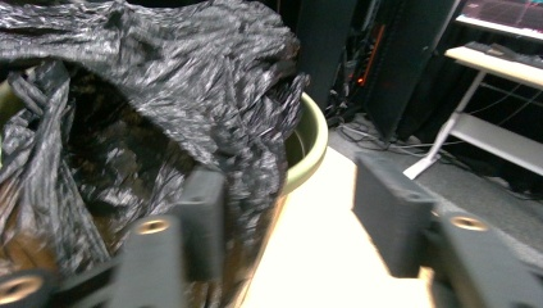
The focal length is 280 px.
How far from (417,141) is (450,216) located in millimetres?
2172

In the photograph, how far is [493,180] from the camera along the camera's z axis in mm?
1790

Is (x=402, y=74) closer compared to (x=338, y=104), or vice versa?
(x=402, y=74)

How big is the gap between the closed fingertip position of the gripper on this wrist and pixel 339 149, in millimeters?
1723

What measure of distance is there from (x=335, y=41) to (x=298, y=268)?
4.777ft

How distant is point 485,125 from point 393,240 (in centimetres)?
196.0

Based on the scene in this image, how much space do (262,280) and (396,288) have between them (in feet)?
0.532

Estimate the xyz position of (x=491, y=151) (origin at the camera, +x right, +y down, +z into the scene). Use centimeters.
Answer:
(139.1, -1.2, 174.5)

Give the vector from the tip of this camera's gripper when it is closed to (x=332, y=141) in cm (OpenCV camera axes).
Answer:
(39.6, -8.7, 172.7)

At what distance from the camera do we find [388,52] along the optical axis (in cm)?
183.7

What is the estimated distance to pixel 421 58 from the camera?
60.46 inches

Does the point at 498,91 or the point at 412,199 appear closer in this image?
the point at 412,199

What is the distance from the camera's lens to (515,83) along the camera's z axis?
60.65 inches

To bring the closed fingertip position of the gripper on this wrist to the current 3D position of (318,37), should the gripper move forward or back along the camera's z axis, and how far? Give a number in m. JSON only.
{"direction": "forward", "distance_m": 1.450}

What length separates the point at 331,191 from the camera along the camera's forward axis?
1.494 feet

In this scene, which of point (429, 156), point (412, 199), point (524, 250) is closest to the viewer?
point (412, 199)

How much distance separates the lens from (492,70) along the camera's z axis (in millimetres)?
1153

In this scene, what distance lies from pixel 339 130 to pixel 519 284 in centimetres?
200.3

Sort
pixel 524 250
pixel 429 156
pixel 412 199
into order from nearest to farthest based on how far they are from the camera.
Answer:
pixel 412 199 < pixel 524 250 < pixel 429 156

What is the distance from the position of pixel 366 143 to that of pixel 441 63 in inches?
25.35

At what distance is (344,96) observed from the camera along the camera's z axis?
6.424 feet

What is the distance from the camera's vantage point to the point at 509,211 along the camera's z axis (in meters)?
1.564

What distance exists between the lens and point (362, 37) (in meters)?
1.908

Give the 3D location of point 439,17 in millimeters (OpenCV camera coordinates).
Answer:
(878, -709, 1436)

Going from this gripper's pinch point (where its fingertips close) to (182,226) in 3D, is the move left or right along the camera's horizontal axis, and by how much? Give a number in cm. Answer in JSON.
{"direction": "left", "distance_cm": 3.2}

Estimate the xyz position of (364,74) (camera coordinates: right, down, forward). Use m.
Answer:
(0.680, -0.583, 2.023)

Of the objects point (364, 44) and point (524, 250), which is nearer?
point (524, 250)
